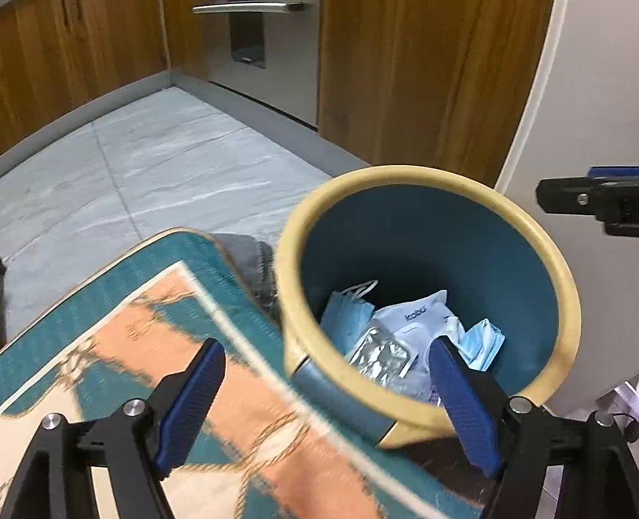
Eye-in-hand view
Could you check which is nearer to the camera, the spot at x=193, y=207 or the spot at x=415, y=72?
spot at x=415, y=72
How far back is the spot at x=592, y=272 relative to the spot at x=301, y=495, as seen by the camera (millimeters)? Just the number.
103
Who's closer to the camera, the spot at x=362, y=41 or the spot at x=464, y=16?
spot at x=464, y=16
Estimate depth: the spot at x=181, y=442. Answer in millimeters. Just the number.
69
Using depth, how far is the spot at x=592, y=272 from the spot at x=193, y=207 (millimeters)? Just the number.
726
